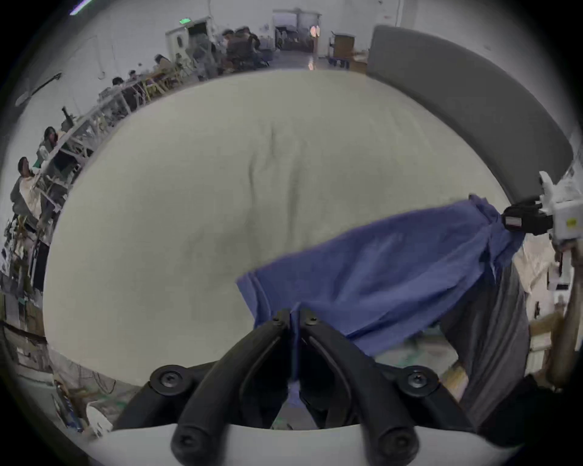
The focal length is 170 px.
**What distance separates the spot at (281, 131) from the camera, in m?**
About 0.369 metres.

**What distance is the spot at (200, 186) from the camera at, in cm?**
Around 28.6 centimetres.

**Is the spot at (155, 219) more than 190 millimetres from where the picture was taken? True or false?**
True

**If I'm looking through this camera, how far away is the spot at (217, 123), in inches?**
I'd say 15.9 inches.

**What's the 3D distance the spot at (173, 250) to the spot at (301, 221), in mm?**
215 millimetres or so.

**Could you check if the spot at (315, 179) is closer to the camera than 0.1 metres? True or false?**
False

